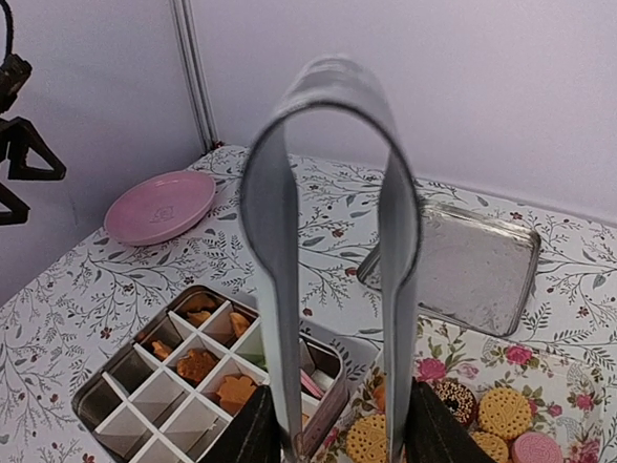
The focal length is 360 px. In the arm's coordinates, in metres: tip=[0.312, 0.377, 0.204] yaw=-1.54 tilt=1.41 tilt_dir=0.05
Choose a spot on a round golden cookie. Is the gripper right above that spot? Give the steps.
Round golden cookie: pixel (505, 413)
Spot straight below the gripper: below the image
Offset right in the image ≈ 0.115 m
Offset up in the image ≈ 0.056 m
Image right, in the arm's axes = (cos(yaw), sin(yaw)) = (cos(-1.54), sin(-1.54)) = (0.031, -1.000)
Image up, in the arm's axes = (-sin(yaw), cos(yaw)) = (1.000, 0.031)
Move = offset right × image right + offset up × image up = 0.115 × (0.031, -1.000) + 0.056 × (1.000, 0.031) = (0.060, -0.113) m
New position = tip + move = (0.312, 0.377) + (0.060, -0.113) = (0.372, 0.264) m
Length of the move = √(0.060² + (-0.113)²) = 0.128 m
Lined up (within 0.02 m)? 0.128 ≥ 0.02, so no
